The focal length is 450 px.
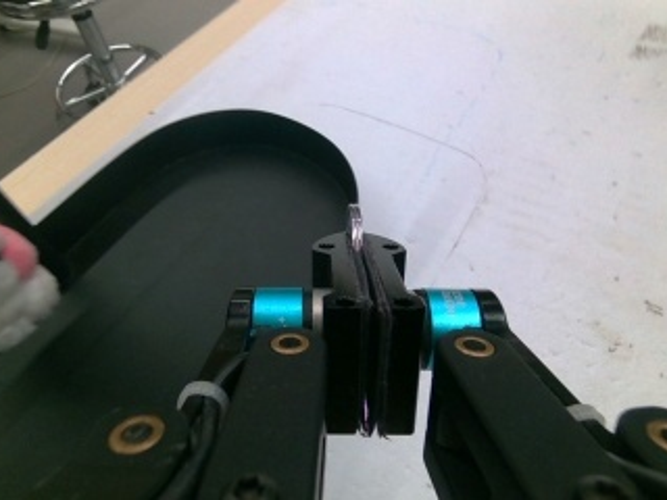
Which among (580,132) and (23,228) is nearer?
(23,228)

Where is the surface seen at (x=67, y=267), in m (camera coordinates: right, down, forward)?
(-0.152, 0.010, 0.249)

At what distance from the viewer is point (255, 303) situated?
0.290ft

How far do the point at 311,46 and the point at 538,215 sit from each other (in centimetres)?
22.7

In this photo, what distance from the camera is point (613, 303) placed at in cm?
23.7

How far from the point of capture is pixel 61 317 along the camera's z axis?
0.787 feet

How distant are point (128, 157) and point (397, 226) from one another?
168 mm

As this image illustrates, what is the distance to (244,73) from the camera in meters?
0.356

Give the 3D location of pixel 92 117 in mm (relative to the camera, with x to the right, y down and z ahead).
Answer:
(-201, -110, 365)

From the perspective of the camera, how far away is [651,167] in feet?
0.943

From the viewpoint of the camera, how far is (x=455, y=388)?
0.215 ft

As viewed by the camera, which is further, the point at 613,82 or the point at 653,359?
the point at 613,82

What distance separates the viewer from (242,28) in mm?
414

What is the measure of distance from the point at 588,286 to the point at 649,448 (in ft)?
0.693

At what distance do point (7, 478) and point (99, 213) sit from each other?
0.145m

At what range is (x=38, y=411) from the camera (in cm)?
21.2

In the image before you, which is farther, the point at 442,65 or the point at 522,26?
the point at 522,26
